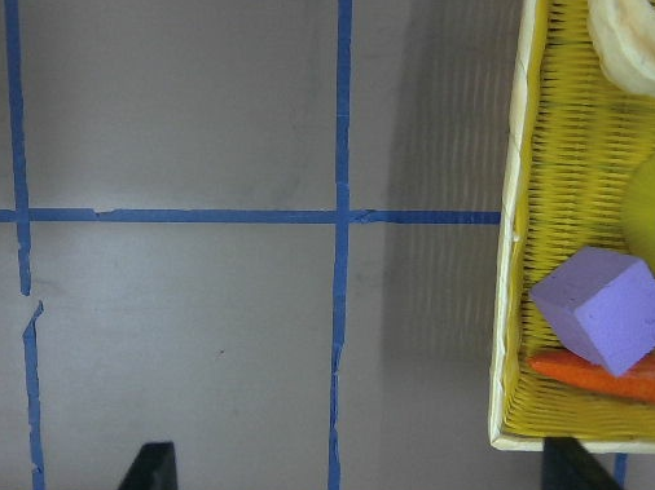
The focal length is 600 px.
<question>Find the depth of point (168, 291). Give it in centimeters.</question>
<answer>47 centimeters</answer>
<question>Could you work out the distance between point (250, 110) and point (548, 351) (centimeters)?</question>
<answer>29 centimeters</answer>
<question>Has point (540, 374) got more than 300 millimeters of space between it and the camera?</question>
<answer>Yes</answer>
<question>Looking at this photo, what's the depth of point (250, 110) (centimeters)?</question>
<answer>45 centimeters</answer>
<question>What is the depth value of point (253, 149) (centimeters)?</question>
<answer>45 centimeters</answer>
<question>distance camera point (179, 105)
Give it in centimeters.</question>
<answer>44 centimeters</answer>
